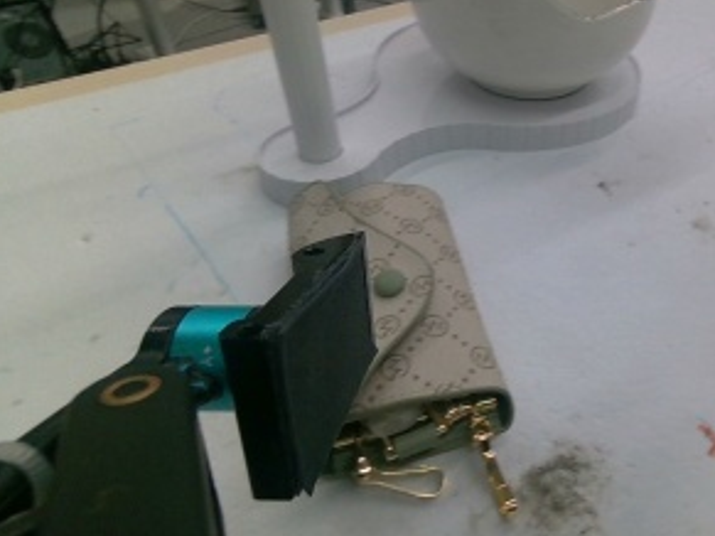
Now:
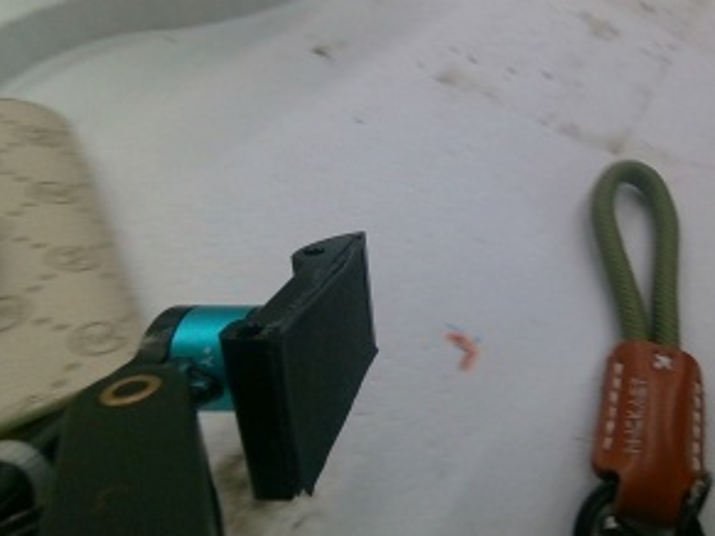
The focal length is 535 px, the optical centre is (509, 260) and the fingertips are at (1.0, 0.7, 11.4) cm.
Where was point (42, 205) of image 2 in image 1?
[446, 261]
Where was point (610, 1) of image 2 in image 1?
out of view
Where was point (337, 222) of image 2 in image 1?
[615, 318]
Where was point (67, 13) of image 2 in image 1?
[443, 132]
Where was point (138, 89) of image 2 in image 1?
[476, 190]
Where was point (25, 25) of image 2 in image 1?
[417, 136]
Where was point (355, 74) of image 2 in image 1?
[627, 208]
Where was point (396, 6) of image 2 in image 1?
[661, 160]
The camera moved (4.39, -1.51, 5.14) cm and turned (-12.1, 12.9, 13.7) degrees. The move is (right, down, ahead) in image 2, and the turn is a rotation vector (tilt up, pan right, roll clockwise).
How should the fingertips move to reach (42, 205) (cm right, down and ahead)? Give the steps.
In image 1: (446, 261)
Lens distortion: small
Corrected for the turn = (446, 261) rotated by (12.1, -12.9, -13.7) degrees = (305, 175)
Disparity in x = 305 - 42 = 263 px
Pixels from centre = 305 - 509 = -204 px
Depth = (focal length × move right - pixels from centre × move ahead) / disparity = (535 × 4.39 - (-204) × 5.14) / 263 = (2348.65 - (-1048.56)) / 263 = 3397.21 / 263 = 12.9 cm
Right of the camera ≈ -11.4 cm
Down from the camera ≈ -1.4 cm
From the fingertips = (right, down, depth) - fingertips = (-11.4, -1.4, 12.9) - (1.0, 0.7, 11.4) = (-12.4, -2.1, 1.5) cm
Between the fingers? no
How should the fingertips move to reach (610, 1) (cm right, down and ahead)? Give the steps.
In image 1: out of view, so can't triangulate
Depth by eye ≈ 24.4 cm
Right of the camera = (x - centre x) × depth / focal length = (610 - 509) × 24.4 / 535 = 4.6 cm
Down from the camera = (y - centre y) × depth / focal length = (1 - 260) × 24.4 / 535 = -11.8 cm
From the fingertips = (right, down, depth) - fingertips = (4.6, -11.8, 24.4) - (1.0, 0.7, 11.4) = (3.6, -12.5, 13.0) cm
Between the fingers? no
